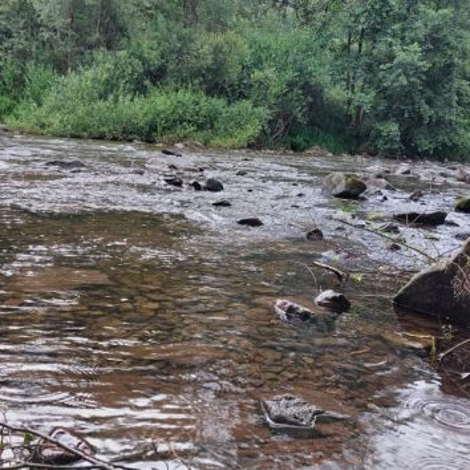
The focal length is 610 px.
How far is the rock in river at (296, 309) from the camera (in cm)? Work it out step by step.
Edges: (273, 303), (314, 318)
Real size ≈ 30.3 cm
Size in the image = sqrt((314 - 273)^2 + (318 - 303)^2) = 44 px
Distance = focal length * real size / size in the image = 610 * 30.3 / 44 = 420.1 cm
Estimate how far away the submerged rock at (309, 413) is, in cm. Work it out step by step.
Edges: (261, 413), (349, 416)
Real size ≈ 40.2 cm
Size in the image = sqrt((349 - 261)^2 + (416 - 413)^2) = 88 px
Distance = focal length * real size / size in the image = 610 * 40.2 / 88 = 278.7 cm
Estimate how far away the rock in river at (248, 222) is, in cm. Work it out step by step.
Edges: (236, 223), (263, 223)
Real size ≈ 34.3 cm
Size in the image = 263 - 236 = 27 px
Distance = focal length * real size / size in the image = 610 * 34.3 / 27 = 774.9 cm
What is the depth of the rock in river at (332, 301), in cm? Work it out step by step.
Edges: (316, 295), (350, 307)
Real size ≈ 27.1 cm
Size in the image = sqrt((350 - 316)^2 + (307 - 295)^2) = 36 px
Distance = focal length * real size / size in the image = 610 * 27.1 / 36 = 459.2 cm
